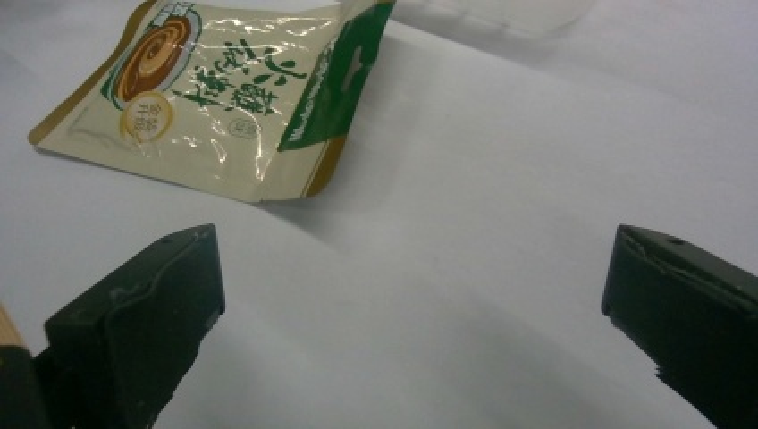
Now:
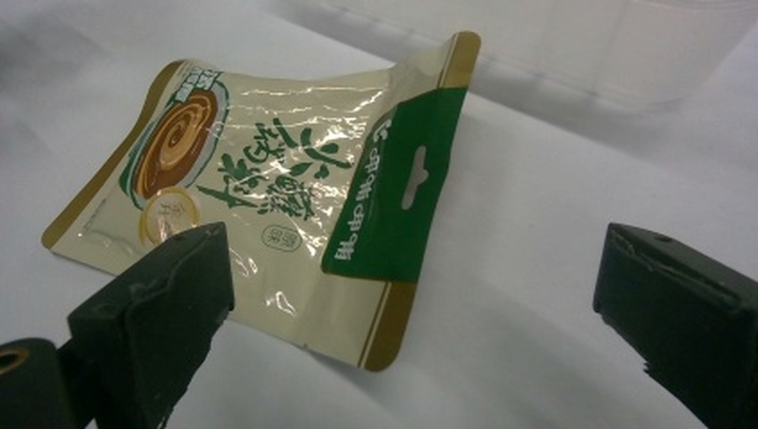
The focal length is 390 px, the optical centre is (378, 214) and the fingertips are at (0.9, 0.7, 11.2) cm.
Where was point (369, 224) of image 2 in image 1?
[316, 111]
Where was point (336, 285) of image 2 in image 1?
[288, 156]
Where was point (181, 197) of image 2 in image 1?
[158, 99]
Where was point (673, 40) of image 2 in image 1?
out of view
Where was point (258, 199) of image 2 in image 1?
[225, 100]
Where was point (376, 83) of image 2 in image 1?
[327, 15]
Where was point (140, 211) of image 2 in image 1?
[120, 112]
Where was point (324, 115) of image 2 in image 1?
[284, 37]
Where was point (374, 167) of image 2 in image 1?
[323, 71]
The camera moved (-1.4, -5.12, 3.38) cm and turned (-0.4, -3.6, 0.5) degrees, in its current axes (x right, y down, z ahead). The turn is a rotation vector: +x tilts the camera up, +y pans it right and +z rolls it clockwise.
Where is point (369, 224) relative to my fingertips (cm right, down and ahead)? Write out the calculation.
Same point in image 1: (316, 111)
Lens distortion: small
Corrected for the turn = (316, 111) rotated by (0.4, 3.6, -0.5) degrees = (340, 109)
Disparity in y = 109 - 224 = -115 px
Pixels from centre = 109 - 214 = -105 px
Depth = (focal length * move down - pixels from centre * move ahead) / disparity = (390 * (-5.12) - (-105) * 3.38) / (-115) = (-1996.8 - (-354.9)) / (-115) = -1641.9 / (-115) = 14.3 cm
Right of the camera = (x - centre x) * depth / focal length = (369 - 378) * 14.3 / 390 = -0.3 cm
Down from the camera = (y - centre y) * depth / focal length = (224 - 214) * 14.3 / 390 = 0.4 cm
Offset = (right, down, depth) - fingertips = (-0.3, 0.4, 14.3) - (0.9, 0.7, 11.2) = (-1.2, -0.3, 3.1) cm
Would closing now pinch that exact spot? no
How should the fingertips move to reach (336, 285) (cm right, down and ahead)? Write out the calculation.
Same point in image 1: (288, 156)
Lens distortion: small
Corrected for the turn = (288, 156) rotated by (0.4, 3.6, -0.5) degrees = (313, 155)
Disparity in y = 155 - 285 = -130 px
Pixels from centre = 155 - 214 = -59 px
Depth = (focal length * move down - pixels from centre * move ahead) / disparity = (390 * (-5.12) - (-59) * 3.38) / (-130) = (-1996.8 - (-199.42)) / (-130) = -1797.38 / (-130) = 13.8 cm
Right of the camera = (x - centre x) * depth / focal length = (336 - 378) * 13.8 / 390 = -1.5 cm
Down from the camera = (y - centre y) * depth / focal length = (285 - 214) * 13.8 / 390 = 2.5 cm
Offset = (right, down, depth) - fingertips = (-1.5, 2.5, 13.8) - (0.9, 0.7, 11.2) = (-2.4, 1.8, 2.6) cm
Would closing now pinch that exact spot? no
